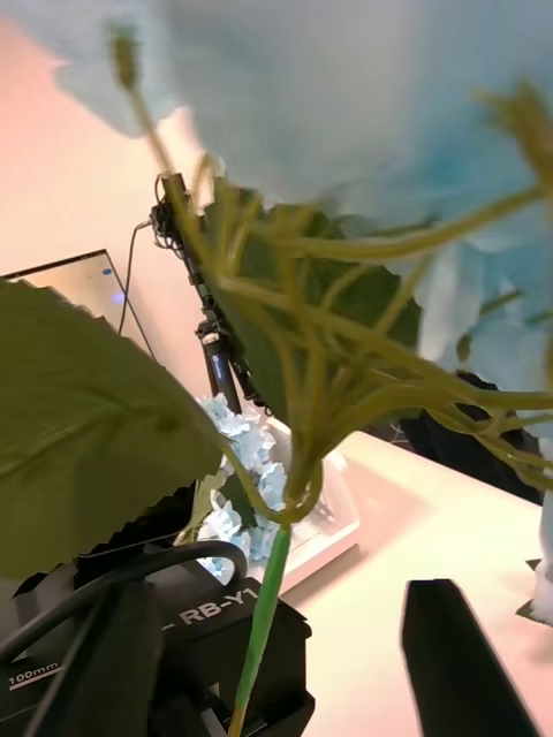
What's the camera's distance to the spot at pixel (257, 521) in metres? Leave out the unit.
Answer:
0.635
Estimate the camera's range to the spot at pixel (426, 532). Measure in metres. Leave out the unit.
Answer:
0.573
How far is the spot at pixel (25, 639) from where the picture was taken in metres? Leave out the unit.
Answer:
0.144
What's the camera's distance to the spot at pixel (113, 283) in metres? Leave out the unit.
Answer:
1.788
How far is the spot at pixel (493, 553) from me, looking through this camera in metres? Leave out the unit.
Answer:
0.503
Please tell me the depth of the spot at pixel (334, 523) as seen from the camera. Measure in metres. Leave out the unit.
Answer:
0.644
